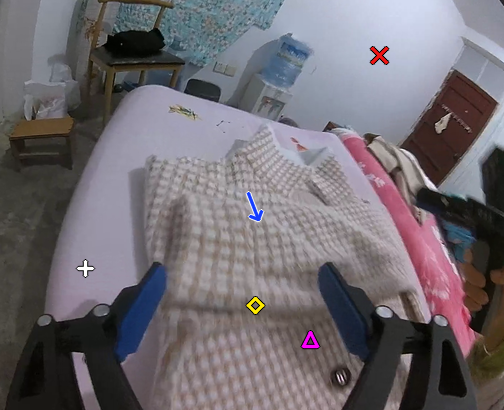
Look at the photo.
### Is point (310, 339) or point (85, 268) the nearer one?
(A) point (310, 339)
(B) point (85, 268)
(B) point (85, 268)

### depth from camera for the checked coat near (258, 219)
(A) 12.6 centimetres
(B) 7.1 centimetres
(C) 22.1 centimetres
(C) 22.1 centimetres

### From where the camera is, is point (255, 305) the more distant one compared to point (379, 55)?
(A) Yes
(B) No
(B) No

